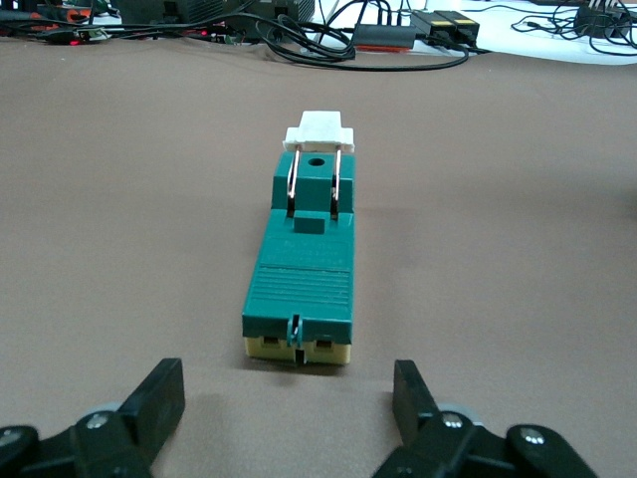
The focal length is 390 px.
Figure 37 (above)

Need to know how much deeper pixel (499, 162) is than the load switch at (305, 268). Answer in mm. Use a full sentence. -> The range offset of pixel (499, 162) beyond the load switch at (305, 268) is 138 mm.
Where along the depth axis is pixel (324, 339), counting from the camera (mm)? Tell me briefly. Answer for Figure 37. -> Pixel (324, 339) has a depth from the camera of 150 mm.
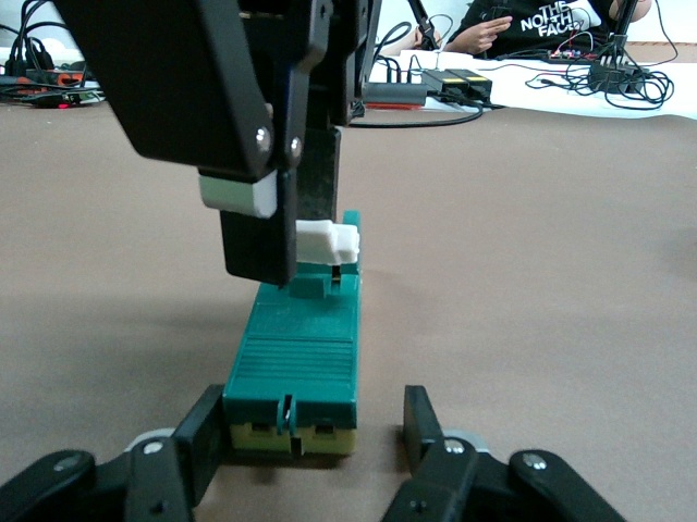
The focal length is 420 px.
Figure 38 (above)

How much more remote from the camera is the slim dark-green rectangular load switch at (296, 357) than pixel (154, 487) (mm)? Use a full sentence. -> In this image, the slim dark-green rectangular load switch at (296, 357) is behind pixel (154, 487) by roughly 57 mm.
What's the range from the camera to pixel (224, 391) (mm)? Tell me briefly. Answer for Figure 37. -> Pixel (224, 391) lies at roughly 153 mm from the camera.
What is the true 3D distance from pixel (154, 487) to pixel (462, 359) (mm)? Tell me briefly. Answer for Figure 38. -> The estimated distance from pixel (462, 359) to pixel (154, 487) is 133 mm.
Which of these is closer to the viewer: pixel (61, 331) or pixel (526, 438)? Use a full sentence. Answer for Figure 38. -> For pixel (61, 331) versus pixel (526, 438), closer to the camera is pixel (526, 438).
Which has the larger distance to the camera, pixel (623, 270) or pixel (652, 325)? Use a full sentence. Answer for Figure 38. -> Of pixel (623, 270) and pixel (652, 325), the camera is farther from pixel (623, 270).
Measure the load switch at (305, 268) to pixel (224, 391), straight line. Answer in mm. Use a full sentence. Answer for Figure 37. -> The actual distance between the load switch at (305, 268) and pixel (224, 391) is close to 59 mm.
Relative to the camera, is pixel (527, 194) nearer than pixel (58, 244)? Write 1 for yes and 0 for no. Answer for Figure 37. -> 0
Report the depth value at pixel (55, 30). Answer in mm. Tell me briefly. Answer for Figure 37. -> The camera's distance to pixel (55, 30) comes out to 573 mm.
